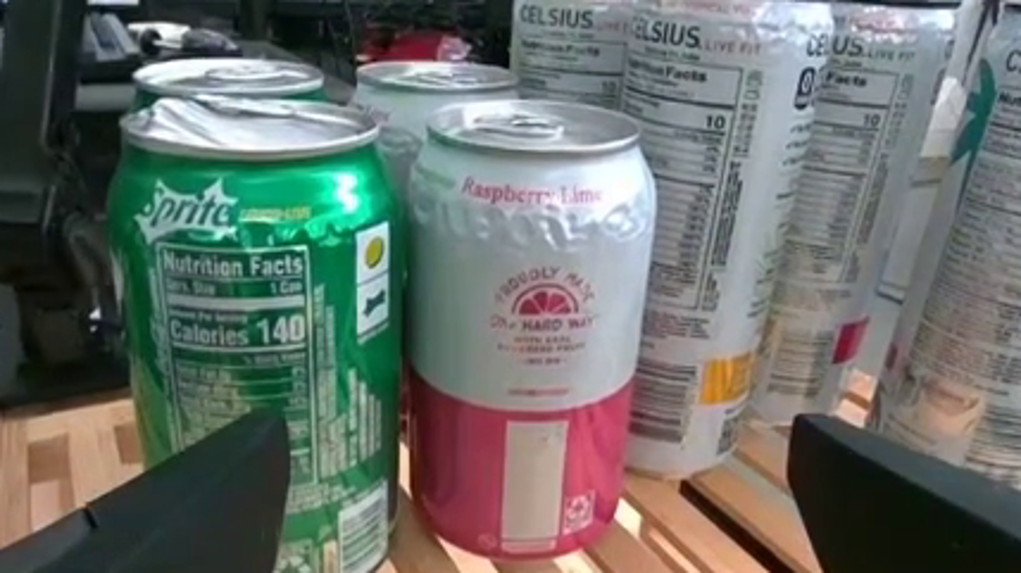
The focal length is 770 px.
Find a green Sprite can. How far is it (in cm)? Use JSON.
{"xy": [255, 345], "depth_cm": 16.0}
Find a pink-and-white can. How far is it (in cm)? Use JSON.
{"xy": [527, 322], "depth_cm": 18.4}
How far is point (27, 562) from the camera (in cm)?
6.3
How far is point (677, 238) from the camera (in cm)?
22.5
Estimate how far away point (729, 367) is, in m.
0.245
